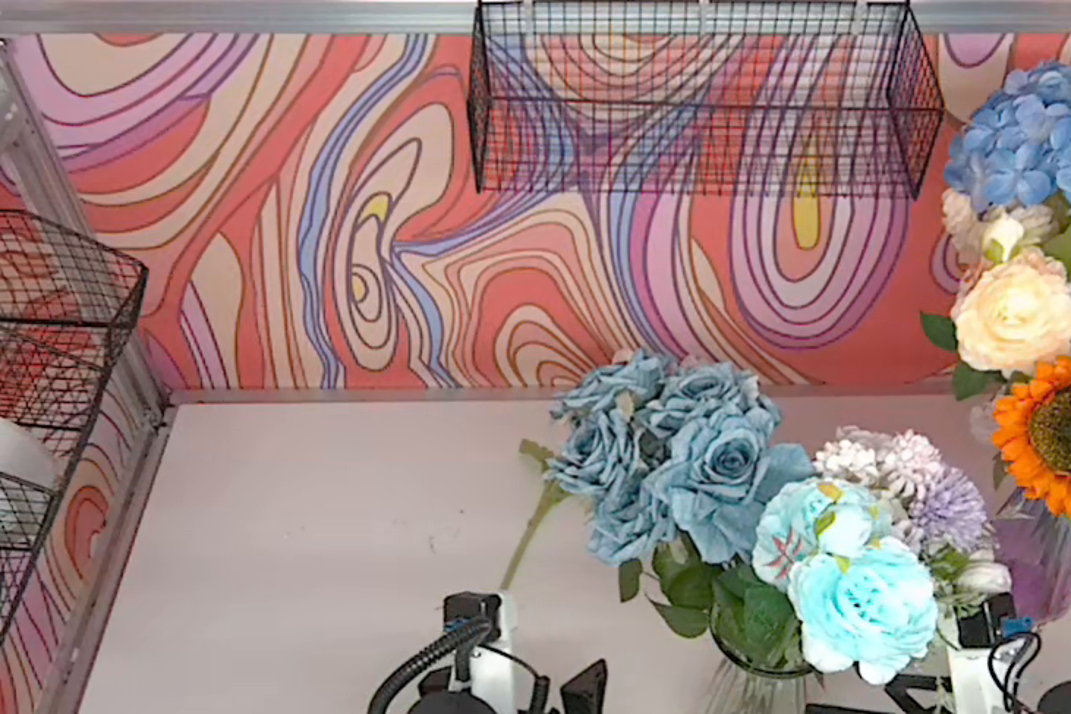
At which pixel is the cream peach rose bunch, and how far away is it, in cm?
(1033, 289), 72.6 cm
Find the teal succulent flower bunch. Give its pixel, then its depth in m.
(668, 462), 0.669 m
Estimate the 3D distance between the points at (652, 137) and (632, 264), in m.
0.156
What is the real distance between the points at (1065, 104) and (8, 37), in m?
0.873
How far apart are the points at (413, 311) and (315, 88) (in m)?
0.268
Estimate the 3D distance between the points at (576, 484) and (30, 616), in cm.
63.4
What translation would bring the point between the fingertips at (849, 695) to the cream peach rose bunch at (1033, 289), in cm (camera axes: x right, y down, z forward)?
11.7, -28.2, -3.8
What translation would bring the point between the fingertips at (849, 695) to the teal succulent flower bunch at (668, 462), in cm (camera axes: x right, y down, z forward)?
-13.3, -16.3, -9.5
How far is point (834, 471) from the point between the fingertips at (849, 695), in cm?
18.2
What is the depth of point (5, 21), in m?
0.912
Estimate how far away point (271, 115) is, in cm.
101.8
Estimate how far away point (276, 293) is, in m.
1.177
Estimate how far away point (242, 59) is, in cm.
98.0
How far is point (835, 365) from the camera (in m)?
1.263
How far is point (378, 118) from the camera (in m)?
1.028
